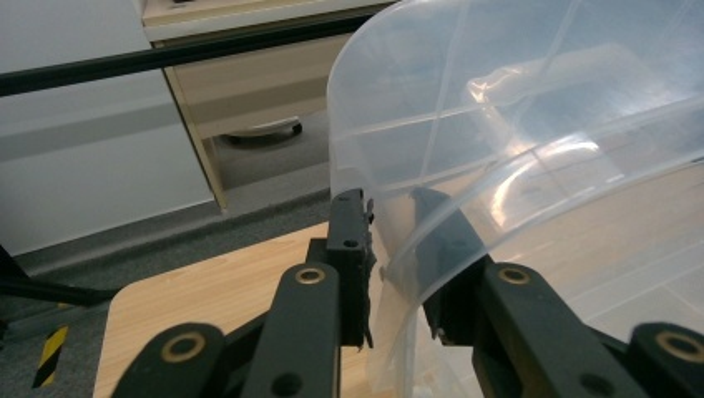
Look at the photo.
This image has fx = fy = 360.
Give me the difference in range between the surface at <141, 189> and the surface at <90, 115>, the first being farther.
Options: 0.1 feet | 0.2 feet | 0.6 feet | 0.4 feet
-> 0.6 feet
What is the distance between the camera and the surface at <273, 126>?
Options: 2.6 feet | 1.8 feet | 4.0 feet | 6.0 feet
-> 6.0 feet
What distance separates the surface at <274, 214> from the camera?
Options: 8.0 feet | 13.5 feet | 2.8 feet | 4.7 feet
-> 4.7 feet
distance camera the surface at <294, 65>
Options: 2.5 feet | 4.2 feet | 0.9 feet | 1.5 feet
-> 4.2 feet
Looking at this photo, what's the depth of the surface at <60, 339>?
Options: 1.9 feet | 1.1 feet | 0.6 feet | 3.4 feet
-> 3.4 feet
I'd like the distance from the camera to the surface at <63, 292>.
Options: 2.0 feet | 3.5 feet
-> 3.5 feet
